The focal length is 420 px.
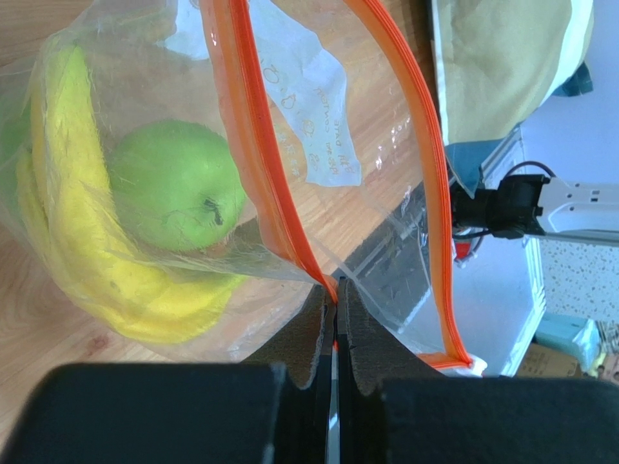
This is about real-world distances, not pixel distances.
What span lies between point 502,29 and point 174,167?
450mm

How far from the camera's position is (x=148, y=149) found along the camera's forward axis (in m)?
0.22

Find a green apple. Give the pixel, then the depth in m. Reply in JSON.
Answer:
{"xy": [174, 183], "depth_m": 0.223}

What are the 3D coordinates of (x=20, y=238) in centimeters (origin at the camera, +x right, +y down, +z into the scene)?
(-18.6, 0.4, 28.1)

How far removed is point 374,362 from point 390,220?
492 mm

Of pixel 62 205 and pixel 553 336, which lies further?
pixel 553 336

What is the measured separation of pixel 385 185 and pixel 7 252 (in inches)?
15.62

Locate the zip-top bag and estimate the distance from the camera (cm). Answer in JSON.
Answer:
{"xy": [375, 203], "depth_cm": 53.4}

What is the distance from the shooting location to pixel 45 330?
298mm

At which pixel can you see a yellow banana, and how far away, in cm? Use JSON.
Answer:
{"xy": [75, 213], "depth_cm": 20.4}

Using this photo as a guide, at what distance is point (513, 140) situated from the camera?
2.694 ft

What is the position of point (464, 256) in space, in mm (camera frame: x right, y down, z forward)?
(273, 44, 716)

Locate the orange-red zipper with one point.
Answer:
(255,145)

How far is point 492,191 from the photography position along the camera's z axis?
61.4 cm

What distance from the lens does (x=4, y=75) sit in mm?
265

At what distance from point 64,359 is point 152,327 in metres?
0.12

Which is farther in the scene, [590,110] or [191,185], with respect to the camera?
[590,110]

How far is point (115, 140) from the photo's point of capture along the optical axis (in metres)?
0.22

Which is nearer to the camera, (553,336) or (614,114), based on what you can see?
(614,114)

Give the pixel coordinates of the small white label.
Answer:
(308, 106)

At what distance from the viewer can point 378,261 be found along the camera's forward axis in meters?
0.55

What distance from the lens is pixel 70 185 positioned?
0.20 metres
